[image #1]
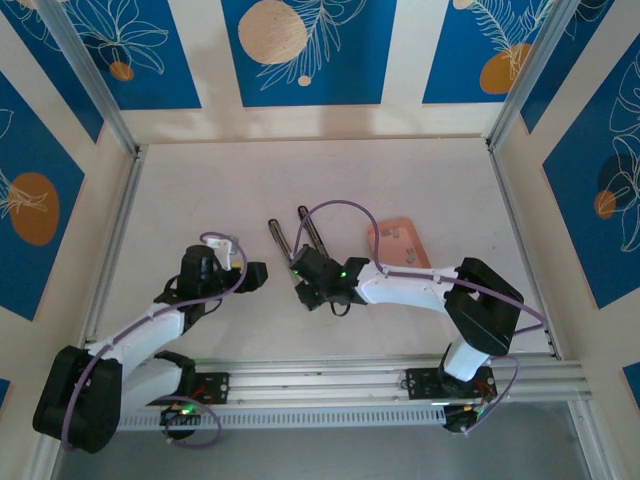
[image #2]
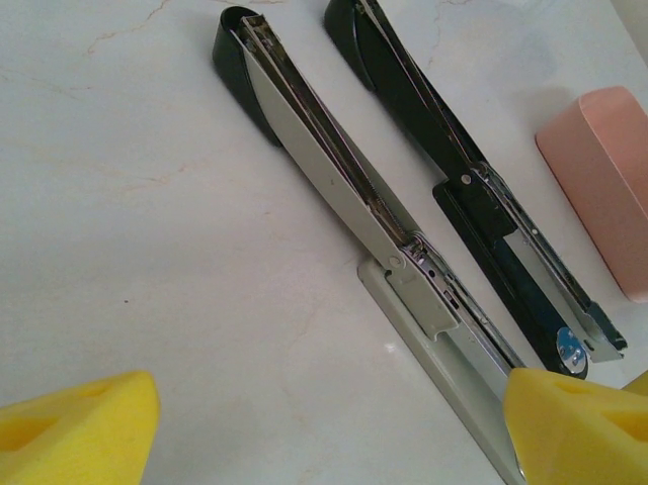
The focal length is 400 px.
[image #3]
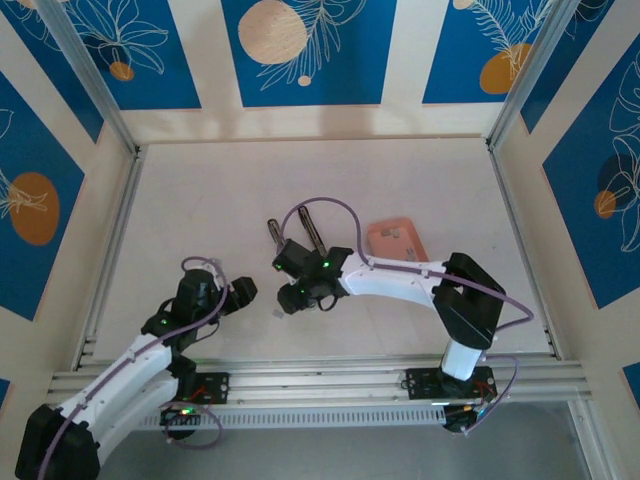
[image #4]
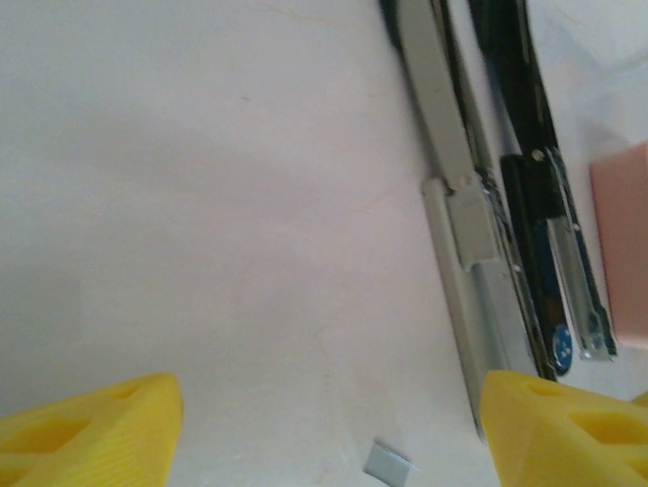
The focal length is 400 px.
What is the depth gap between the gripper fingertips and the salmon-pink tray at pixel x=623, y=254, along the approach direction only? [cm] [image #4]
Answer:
22.8 cm
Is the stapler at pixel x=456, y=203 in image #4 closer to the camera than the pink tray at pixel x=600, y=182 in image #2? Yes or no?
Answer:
Yes
